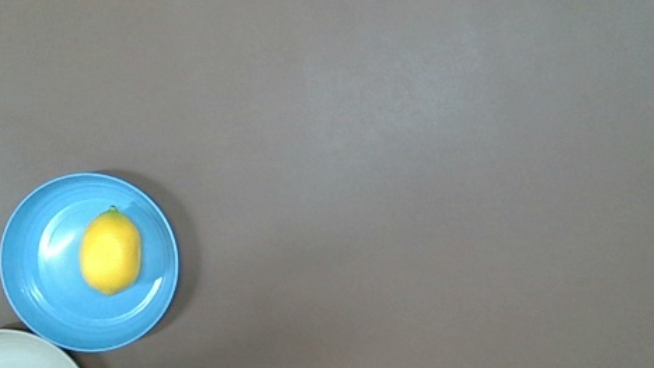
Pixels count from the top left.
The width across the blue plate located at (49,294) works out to 0.196 meters.
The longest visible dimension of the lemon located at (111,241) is 0.092 meters.
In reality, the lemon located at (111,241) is 0.060 meters wide.
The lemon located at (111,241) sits 0.555 meters from the camera.
